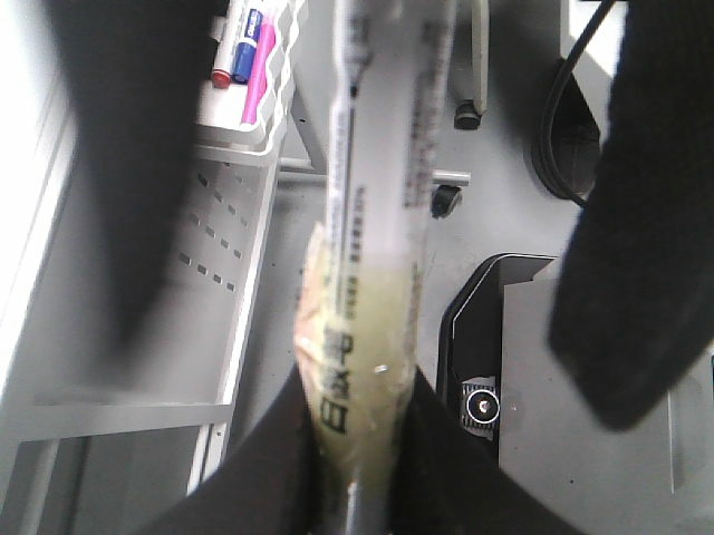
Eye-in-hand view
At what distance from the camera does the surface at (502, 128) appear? 119.1 cm.
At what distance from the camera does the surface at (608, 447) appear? 55.4 cm.
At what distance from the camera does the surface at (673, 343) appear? 6.2 cm.
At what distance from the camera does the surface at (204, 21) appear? 15.1 cm.
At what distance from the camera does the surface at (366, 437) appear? 9.1 cm.
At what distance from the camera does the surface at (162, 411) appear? 48.5 cm.
